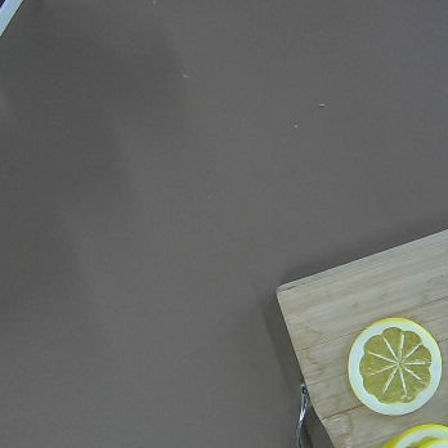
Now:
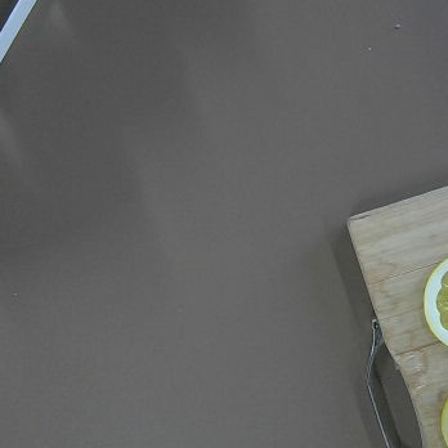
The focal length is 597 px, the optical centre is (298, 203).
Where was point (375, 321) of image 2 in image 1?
[303, 386]
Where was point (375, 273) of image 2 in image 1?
[302, 341]
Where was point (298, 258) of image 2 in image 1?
[230, 325]
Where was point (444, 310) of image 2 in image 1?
[367, 375]
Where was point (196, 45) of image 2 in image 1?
[130, 123]
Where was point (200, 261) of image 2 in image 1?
[136, 331]
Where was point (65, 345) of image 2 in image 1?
[4, 415]
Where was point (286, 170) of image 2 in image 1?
[218, 242]
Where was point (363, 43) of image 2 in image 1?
[290, 120]
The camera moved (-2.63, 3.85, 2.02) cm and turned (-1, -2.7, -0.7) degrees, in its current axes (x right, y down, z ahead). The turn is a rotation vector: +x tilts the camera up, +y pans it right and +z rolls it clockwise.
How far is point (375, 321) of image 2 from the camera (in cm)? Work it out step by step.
In image 1: (303, 386)
Lens distortion: small
Without the rotation = (303, 386) rotated by (1, 2.7, 0.7) degrees = (329, 375)
Shift in y = 375 - 321 = 54 px
Pixels from centre = 375 - 203 = 172 px
Depth = (focal length * move down - pixels from centre * move ahead) / shift = (597 * 3.85 - 172 * 2.02) / 54 = (2298.45 - 347.44) / 54 = 1951.01 / 54 = 36.1 cm
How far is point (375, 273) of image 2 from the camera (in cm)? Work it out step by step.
In image 1: (302, 341)
Lens distortion: small
Without the rotation = (302, 341) rotated by (1, 2.7, 0.7) degrees = (328, 330)
Shift in y = 330 - 273 = 57 px
Pixels from centre = 330 - 203 = 127 px
Depth = (focal length * move down - pixels from centre * move ahead) / shift = (597 * 3.85 - 127 * 2.02) / 57 = (2298.45 - 256.54) / 57 = 2041.91 / 57 = 35.8 cm
